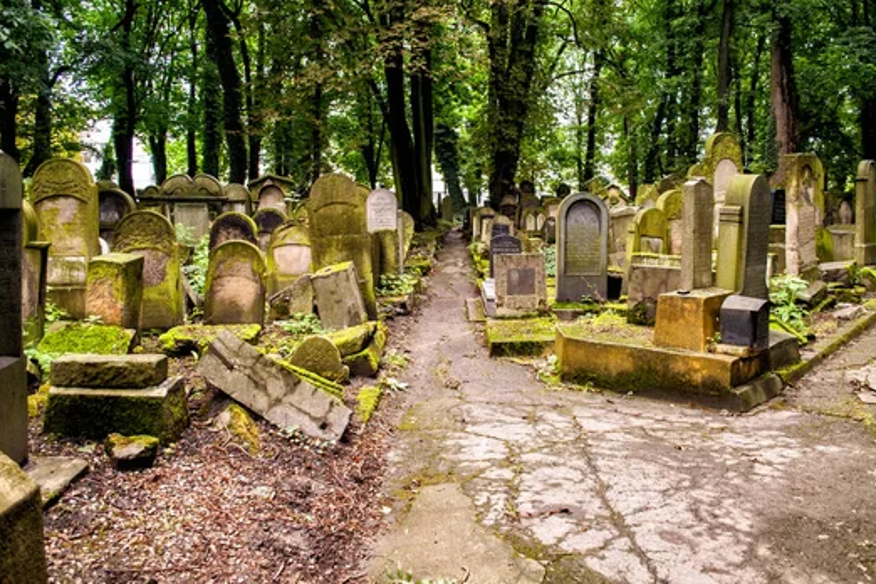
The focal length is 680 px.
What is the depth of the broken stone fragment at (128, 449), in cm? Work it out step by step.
Opposite edges: (104, 447), (159, 450)
Physical size ≈ 29.4 cm
Size in pixels = √((159 - 104)² + (450 - 447)²) = 55 px
Depth = focal length · physical size / size in pixels = 680 · 29.4 / 55 = 363.5 cm
